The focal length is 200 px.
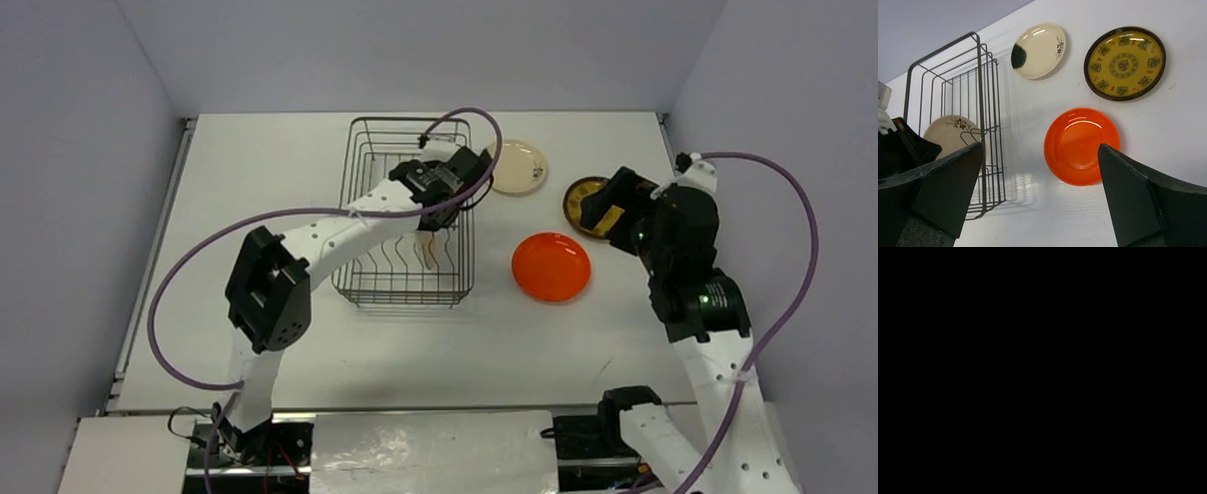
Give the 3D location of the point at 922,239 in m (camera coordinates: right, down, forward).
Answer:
(-0.051, 0.048, 0.082)

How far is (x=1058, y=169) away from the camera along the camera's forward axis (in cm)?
40.6

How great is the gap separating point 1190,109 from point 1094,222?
0.852 feet

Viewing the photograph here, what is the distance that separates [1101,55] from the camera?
1.395 feet

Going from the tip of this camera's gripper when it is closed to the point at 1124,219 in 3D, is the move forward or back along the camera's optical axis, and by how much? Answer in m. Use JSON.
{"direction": "back", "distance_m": 0.050}

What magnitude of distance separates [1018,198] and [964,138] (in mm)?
178

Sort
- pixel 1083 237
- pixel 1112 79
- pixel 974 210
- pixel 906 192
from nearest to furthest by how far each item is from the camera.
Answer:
1. pixel 906 192
2. pixel 1083 237
3. pixel 1112 79
4. pixel 974 210

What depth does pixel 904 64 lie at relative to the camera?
2.413ft

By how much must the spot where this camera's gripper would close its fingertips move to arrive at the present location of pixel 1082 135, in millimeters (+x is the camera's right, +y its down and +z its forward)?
(78, 7, 258)

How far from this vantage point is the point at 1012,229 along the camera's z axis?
432mm

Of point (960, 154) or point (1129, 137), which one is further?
point (1129, 137)

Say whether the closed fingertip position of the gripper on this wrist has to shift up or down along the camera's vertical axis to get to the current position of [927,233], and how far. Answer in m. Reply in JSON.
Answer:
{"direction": "down", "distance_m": 0.028}

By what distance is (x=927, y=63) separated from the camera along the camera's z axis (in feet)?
2.332

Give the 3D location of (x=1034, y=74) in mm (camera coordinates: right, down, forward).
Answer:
(-31, -115, 493)

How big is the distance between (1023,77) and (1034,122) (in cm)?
12.7

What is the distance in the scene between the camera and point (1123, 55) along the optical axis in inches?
15.98

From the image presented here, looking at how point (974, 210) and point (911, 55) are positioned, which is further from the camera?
point (911, 55)

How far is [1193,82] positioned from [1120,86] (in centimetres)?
12.2

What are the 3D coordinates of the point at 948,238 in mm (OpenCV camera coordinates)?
(-50, 59, 101)

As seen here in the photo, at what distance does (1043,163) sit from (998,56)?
0.327 m

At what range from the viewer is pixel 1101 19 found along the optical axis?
458 millimetres

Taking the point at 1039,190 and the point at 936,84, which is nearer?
the point at 1039,190

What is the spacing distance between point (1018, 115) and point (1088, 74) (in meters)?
0.192

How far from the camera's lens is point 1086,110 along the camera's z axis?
401 millimetres

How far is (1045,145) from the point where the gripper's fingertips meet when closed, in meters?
0.276

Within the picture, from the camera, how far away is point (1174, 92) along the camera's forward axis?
0.360 meters

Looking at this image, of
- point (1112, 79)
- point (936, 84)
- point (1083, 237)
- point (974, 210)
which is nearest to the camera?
point (1083, 237)
